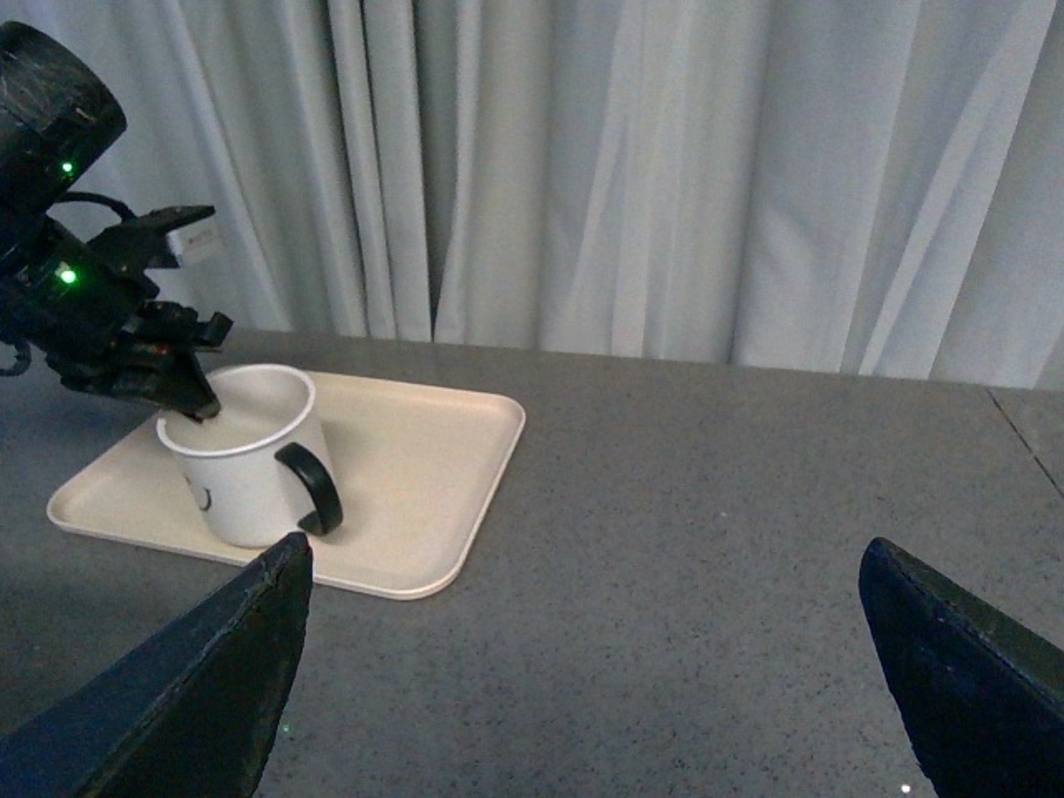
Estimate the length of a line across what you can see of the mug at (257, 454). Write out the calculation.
Physical size: about 8.4 cm
Edges: (184, 471), (323, 440)
Size in the image = sqrt((323 - 184)^2 + (471 - 440)^2) = 142 px
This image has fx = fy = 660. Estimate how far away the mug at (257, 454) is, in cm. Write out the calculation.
Depth = focal length * physical size / size in the image = 660 * 8.4 / 142 = 39.0 cm
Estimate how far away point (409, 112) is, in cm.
57.0
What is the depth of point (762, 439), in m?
0.545
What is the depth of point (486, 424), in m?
0.568
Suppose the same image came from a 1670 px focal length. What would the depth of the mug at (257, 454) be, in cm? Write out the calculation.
Depth = focal length * physical size / size in the image = 1670 * 8.4 / 142 = 98.8 cm
